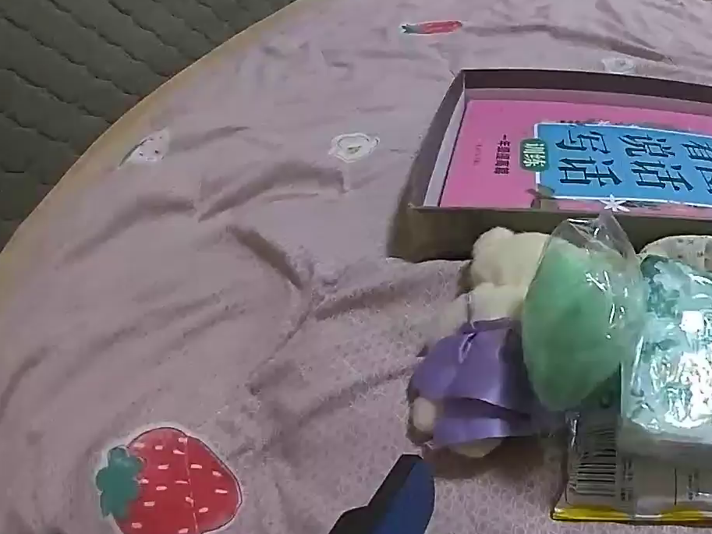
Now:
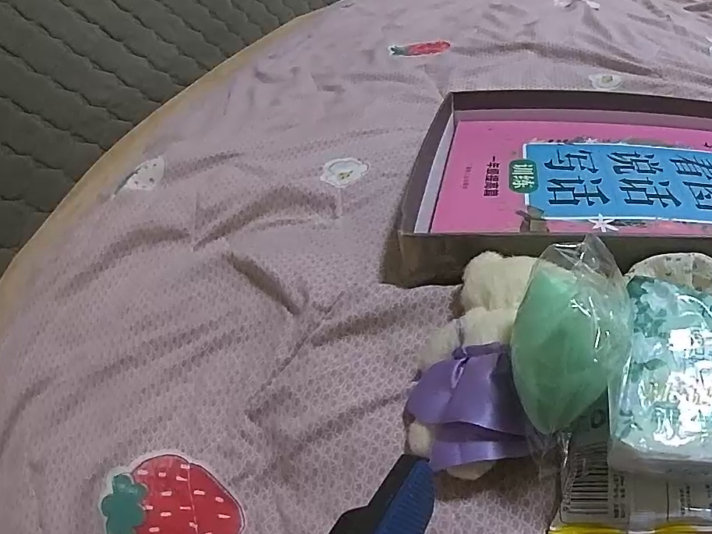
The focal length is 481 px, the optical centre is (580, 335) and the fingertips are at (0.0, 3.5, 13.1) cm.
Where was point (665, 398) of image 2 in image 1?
[677, 379]
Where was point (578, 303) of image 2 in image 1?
[593, 277]
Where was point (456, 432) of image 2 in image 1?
[462, 408]
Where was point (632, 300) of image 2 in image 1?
[645, 279]
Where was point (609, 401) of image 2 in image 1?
[621, 379]
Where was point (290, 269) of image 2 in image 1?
[296, 242]
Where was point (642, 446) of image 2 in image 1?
[653, 427]
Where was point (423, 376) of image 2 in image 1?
[429, 352]
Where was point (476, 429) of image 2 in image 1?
[482, 405]
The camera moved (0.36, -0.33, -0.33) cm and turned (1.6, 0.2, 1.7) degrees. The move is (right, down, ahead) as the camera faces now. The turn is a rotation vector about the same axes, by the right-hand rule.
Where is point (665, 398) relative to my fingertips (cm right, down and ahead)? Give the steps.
Same point in image 1: (677, 379)
Lens distortion: small
Without the rotation = (677, 379) rotated by (-1.6, -0.2, -1.7) degrees = (677, 390)
Parallax in x = 677 - 665 = 12 px
Pixels from centre = 677 - 580 = 97 px
Depth = (focal length * move right - pixels from centre * move ahead) / parallax = (481 * 0.36 - 97 * (-0.33)) / 12 = (173.16 - (-32.01)) / 12 = 205.17 / 12 = 17.1 cm
Right of the camera = (x - centre x) * depth / focal length = (665 - 580) * 17.1 / 481 = 3.0 cm
Down from the camera = (y - centre y) * depth / focal length = (398 - 335) * 17.1 / 481 = 2.2 cm
Offset = (right, down, depth) - fingertips = (3.0, 2.2, 17.1) - (0.0, 3.5, 13.1) = (3.0, -1.3, 4.0) cm
Is that point where the fingertips would close? no
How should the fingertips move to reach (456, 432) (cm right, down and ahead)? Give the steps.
Same point in image 1: (462, 408)
Lens distortion: small
Without the rotation = (462, 408) rotated by (-1.6, -0.2, -1.7) degrees = (462, 425)
Parallax in y = 425 - 432 = -7 px, too small to triangulate
Depth by eye ≈ 17.1 cm
Right of the camera ≈ -4.6 cm
Down from the camera ≈ 3.6 cm
Offset = (right, down, depth) - fingertips = (-4.6, 3.6, 17.1) - (0.0, 3.5, 13.1) = (-4.6, 0.1, 4.0) cm
Is that point where the fingertips would close? no
